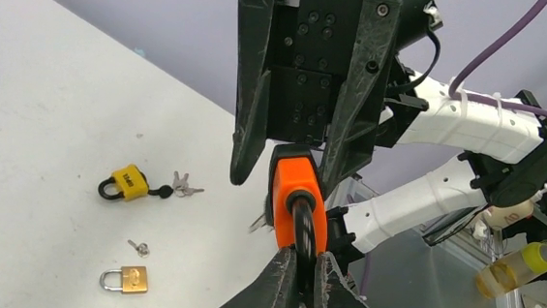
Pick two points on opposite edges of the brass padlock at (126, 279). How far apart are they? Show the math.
Real span ≈ 5.8 cm
Endpoints: (100, 279), (146, 279)
Span in pixels = 146 - 100 = 46 px
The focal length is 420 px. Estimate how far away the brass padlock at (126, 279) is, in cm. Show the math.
Depth = focal length · real span / span in pixels = 420 · 5.8 / 46 = 53.0 cm
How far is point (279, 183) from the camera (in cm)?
15.5
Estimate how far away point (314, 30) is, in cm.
25.2
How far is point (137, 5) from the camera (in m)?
0.796
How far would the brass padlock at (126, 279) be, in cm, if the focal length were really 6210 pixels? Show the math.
Depth = focal length · real span / span in pixels = 6210 · 5.8 / 46 = 783.0 cm
